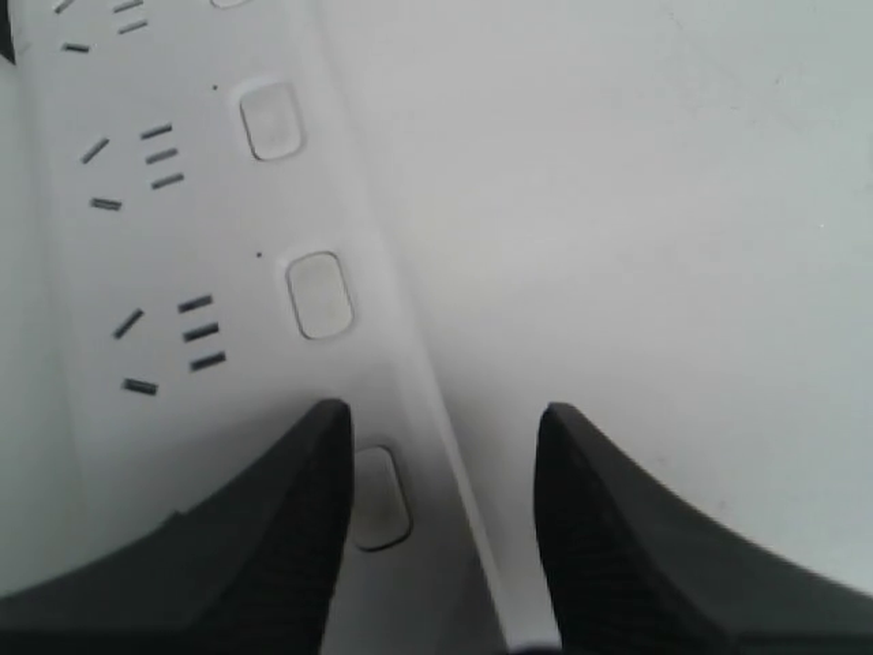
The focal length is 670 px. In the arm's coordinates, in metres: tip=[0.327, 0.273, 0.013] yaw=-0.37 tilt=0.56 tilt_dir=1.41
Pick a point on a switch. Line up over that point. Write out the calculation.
Switch: at (379, 498)
Where the gripper would land: (444, 488)
Gap right in the picture: about -0.011 m
Gap up in the picture: about -0.001 m
Picture right, in the arm's axes = (cos(yaw), sin(yaw)) = (cos(-0.37), sin(-0.37)) = (0.932, -0.362)
Picture up, in the arm's axes = (-sin(yaw), cos(yaw)) = (0.362, 0.932)
Move = gap right * picture right + gap up * picture up = -0.011 * (0.932, -0.362) + (-0.001) * (0.362, 0.932) = (-0.011, 0.003) m
Target = tip + move = (0.327, 0.273) + (-0.011, 0.003) = (0.316, 0.276) m
Distance to move = sqrt((-0.011)^2 + 0.003^2) = 0.011 m
Lined up before moving (within 0.02 m)? 0.011 < 0.02, so yes
